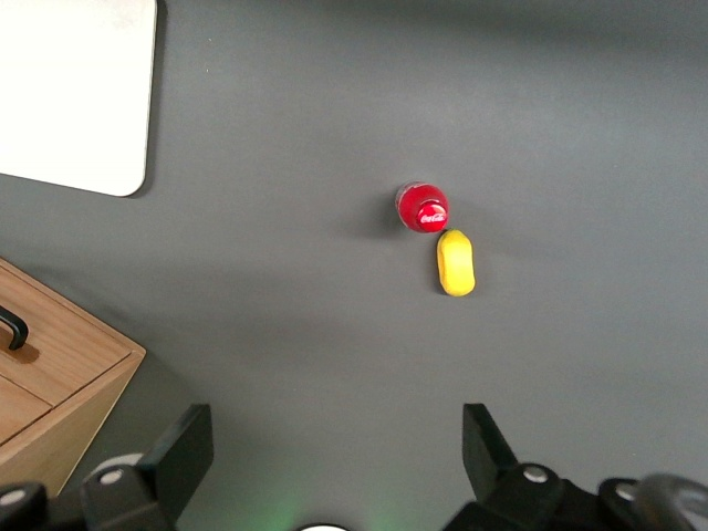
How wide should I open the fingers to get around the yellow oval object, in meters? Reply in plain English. Maybe 0.040 m.
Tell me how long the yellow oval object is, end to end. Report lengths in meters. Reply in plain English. 0.082 m, roughly.
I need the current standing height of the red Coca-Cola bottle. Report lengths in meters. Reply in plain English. Its top is 0.178 m up.
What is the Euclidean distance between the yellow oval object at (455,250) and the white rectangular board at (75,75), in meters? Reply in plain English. Around 0.516 m.
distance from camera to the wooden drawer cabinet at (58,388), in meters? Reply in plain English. Roughly 0.463 m.
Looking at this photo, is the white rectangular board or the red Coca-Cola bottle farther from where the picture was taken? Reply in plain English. The white rectangular board sits farther back.
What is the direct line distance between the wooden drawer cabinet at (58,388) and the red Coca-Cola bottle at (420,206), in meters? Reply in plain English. ~0.437 m
